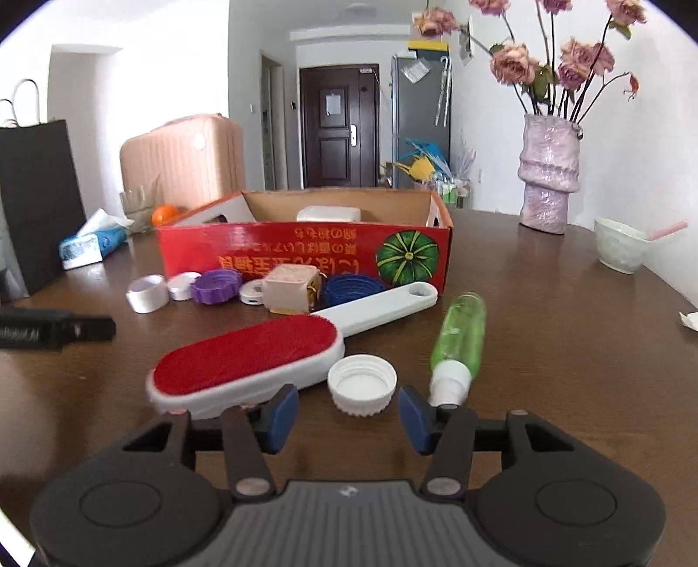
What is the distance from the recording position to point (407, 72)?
2.340 m

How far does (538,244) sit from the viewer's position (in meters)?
0.473

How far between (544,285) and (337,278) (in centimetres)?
24.5

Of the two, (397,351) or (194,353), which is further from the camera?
(397,351)

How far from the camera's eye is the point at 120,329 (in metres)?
0.263

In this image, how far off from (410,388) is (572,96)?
622mm

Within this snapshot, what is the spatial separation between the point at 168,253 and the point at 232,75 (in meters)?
2.929

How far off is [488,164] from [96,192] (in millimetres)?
3950

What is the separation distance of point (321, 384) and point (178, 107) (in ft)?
10.673

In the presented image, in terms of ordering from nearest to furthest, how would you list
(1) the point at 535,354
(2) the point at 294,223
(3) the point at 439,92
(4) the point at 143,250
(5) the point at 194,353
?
(5) the point at 194,353 → (1) the point at 535,354 → (2) the point at 294,223 → (4) the point at 143,250 → (3) the point at 439,92

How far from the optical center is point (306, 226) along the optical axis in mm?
292

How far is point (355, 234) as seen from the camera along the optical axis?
0.289m

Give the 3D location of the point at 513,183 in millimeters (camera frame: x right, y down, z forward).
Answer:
(721, -585, 1229)

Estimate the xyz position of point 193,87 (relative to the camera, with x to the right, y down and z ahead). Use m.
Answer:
(-1.434, -2.063, 2.150)

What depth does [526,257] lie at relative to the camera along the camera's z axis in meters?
0.413

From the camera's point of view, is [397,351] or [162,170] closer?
[397,351]

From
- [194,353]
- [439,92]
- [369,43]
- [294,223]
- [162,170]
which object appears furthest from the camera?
[369,43]

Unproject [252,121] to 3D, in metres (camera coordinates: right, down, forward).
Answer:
(-1.019, -2.005, 2.833)

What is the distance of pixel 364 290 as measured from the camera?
27.8cm

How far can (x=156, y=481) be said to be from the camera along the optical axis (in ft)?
0.170

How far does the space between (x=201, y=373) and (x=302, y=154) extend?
4927 mm

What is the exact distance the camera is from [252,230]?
302mm

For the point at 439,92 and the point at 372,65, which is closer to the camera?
the point at 439,92
